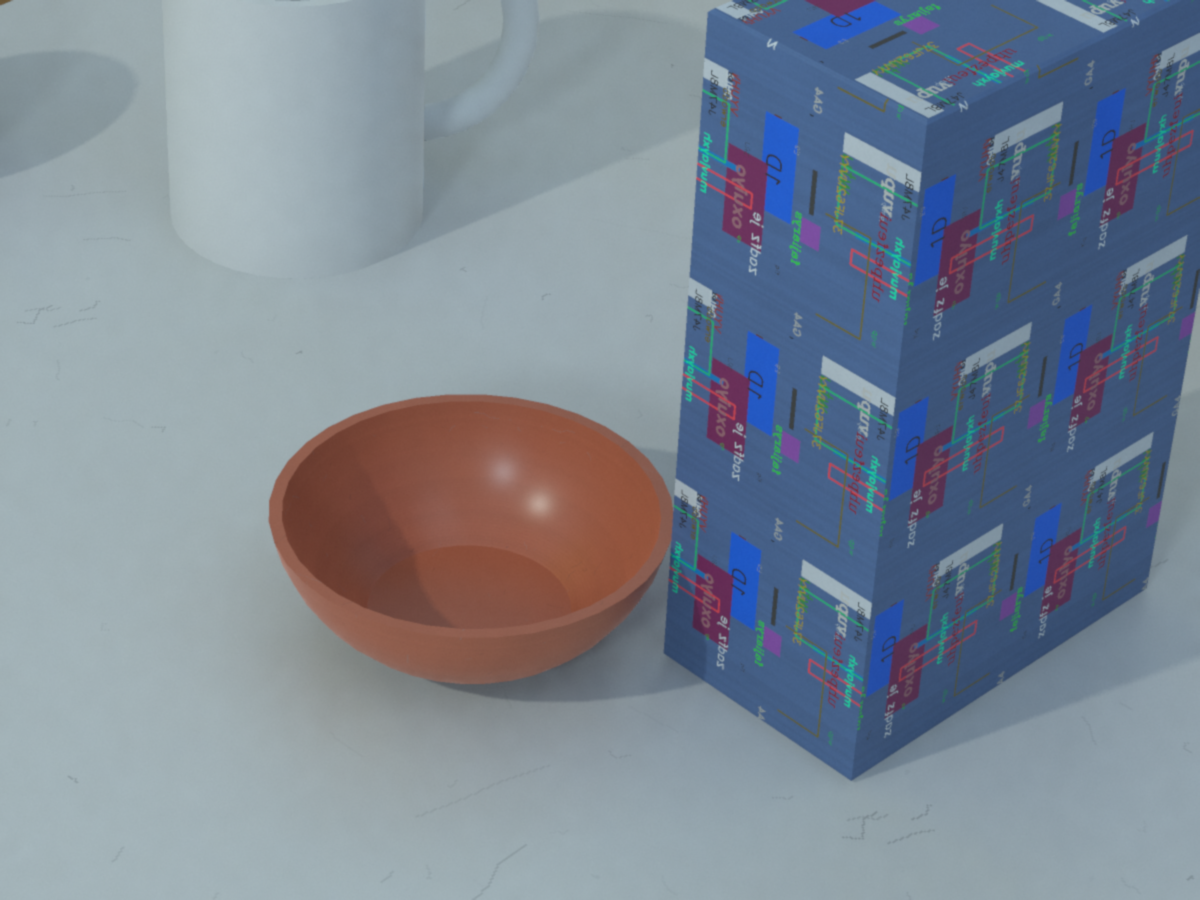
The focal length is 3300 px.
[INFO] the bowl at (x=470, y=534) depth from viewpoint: 30.8 in
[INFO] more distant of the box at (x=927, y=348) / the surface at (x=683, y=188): the surface at (x=683, y=188)
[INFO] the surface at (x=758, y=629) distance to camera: 28.6 in
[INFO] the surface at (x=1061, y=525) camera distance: 29.1 in
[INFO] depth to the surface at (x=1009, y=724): 29.2 in
